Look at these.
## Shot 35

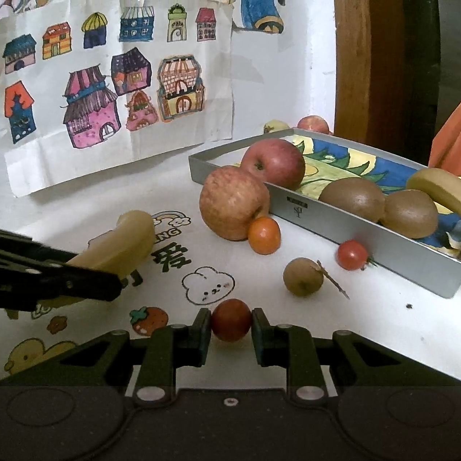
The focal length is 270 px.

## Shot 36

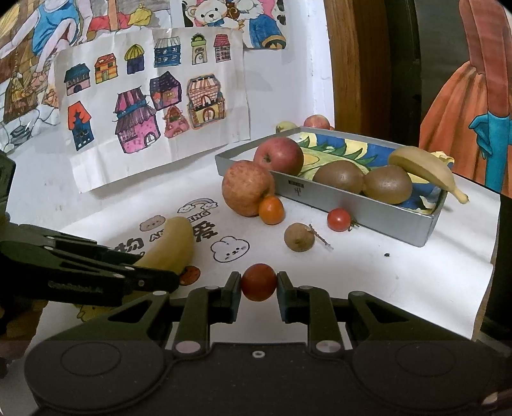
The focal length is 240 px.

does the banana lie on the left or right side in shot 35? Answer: Left
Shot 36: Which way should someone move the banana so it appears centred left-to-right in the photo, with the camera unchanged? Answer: Left
